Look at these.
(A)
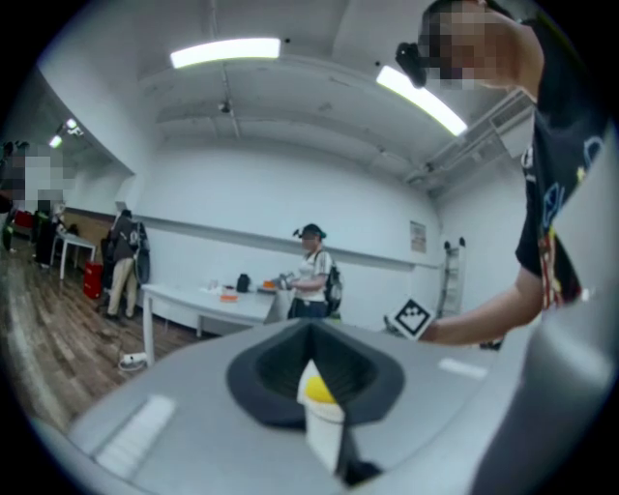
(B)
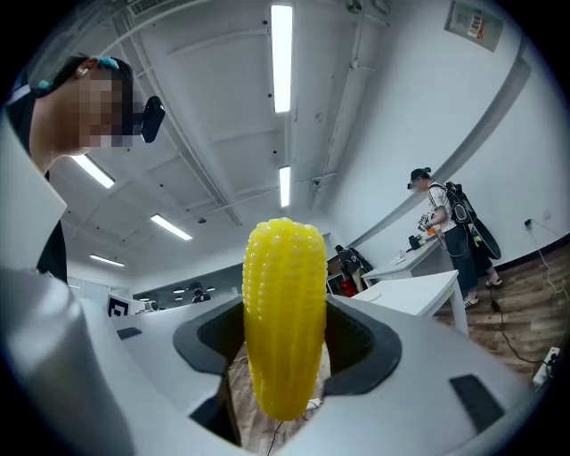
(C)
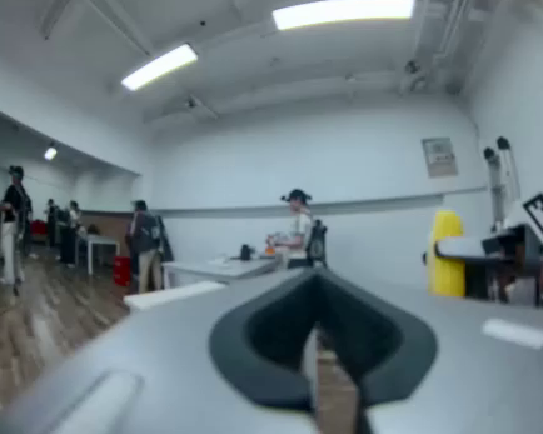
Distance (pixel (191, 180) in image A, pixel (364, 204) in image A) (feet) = 8.9
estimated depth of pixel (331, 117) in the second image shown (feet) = 6.1
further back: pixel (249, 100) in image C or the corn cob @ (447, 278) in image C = pixel (249, 100) in image C
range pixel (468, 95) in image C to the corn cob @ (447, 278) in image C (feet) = 10.8
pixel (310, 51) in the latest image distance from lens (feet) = 5.8
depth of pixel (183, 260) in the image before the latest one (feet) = 12.7
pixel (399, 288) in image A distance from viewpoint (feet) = 7.0
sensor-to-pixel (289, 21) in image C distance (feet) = 3.5
